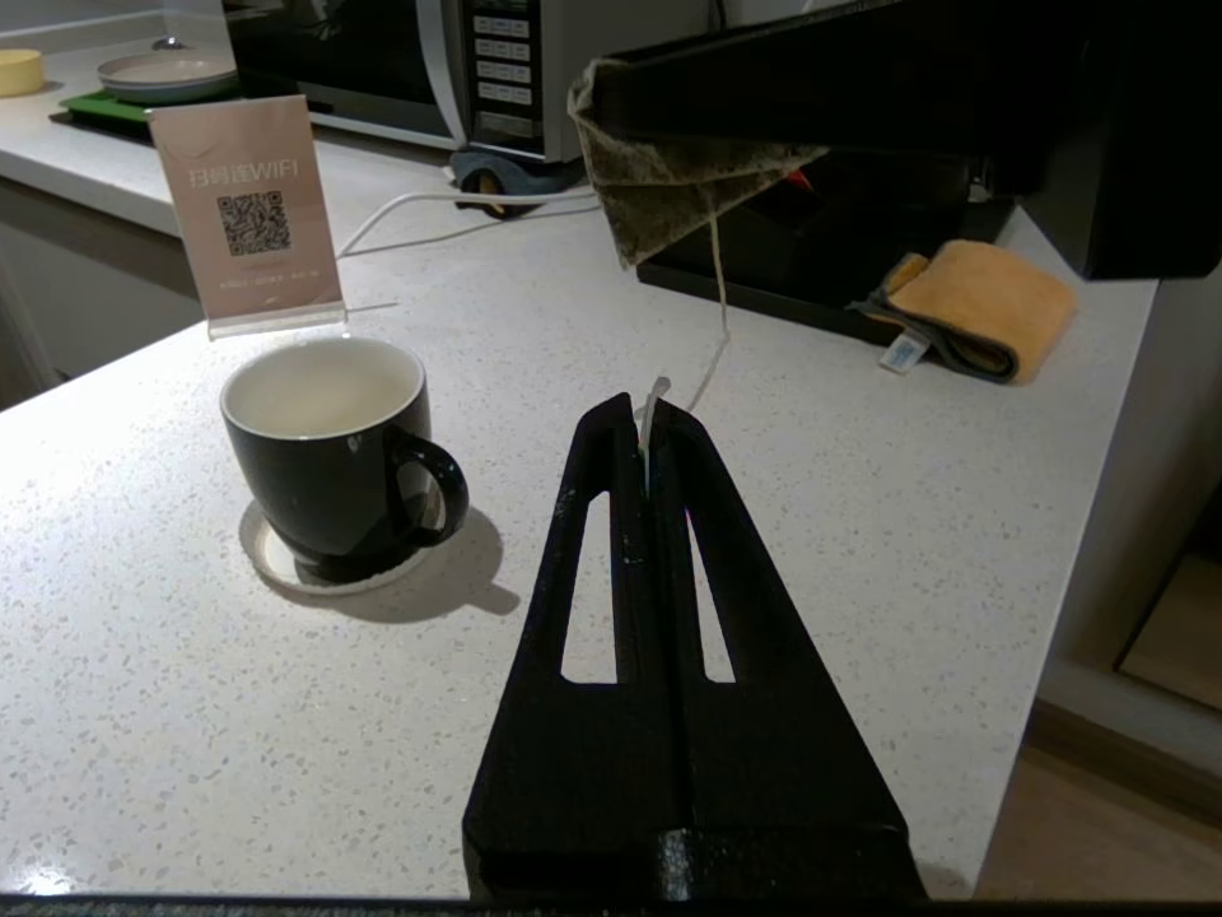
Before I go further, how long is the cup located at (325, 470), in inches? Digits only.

4.7

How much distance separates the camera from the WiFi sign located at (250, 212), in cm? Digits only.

57.3

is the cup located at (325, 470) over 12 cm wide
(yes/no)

no

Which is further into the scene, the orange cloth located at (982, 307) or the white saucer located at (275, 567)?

orange cloth

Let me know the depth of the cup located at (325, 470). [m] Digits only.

0.352

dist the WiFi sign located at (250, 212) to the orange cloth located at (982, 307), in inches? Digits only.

20.3

